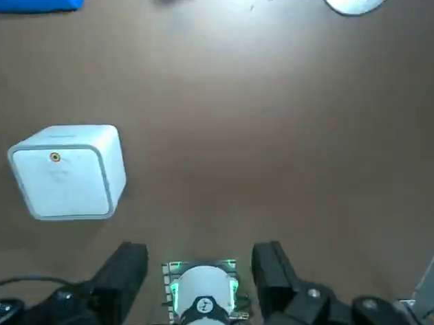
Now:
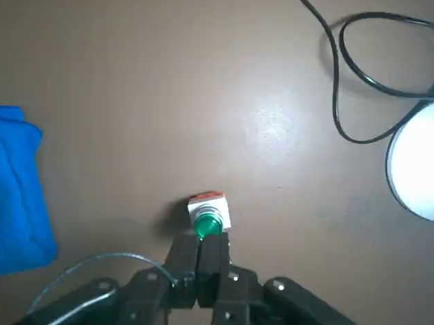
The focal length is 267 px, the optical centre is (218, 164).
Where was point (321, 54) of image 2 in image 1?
out of view
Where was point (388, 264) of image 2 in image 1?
[308, 45]
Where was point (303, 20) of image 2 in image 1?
out of view
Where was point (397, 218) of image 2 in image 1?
[319, 9]
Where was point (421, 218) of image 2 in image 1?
[335, 12]
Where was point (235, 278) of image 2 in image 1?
on the gripper
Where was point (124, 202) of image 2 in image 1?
out of view
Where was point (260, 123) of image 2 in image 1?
out of view
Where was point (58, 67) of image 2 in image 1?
out of view
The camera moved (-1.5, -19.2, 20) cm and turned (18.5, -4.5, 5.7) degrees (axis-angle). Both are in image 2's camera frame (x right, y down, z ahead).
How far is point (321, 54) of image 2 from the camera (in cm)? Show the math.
Same point in image 1: out of view, so can't triangulate
Depth by eye ~ 27.7 cm
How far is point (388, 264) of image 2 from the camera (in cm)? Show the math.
Same point in image 1: (308, 45)
Lens distortion: small
Without the rotation = (308, 45) rotated by (-18.5, 4.5, -5.7) degrees = (315, 128)
Parallax in y = 128 - 264 = -136 px
Pixels from centre = 128 - 164 = -36 px
Depth = (focal length * move down - pixels from centre * move ahead) / parallax = (267 * (-19.2) - (-36) * 20) / (-136) = (-5126.4 - (-720)) / (-136) = -4406.4 / (-136) = 32.4 cm
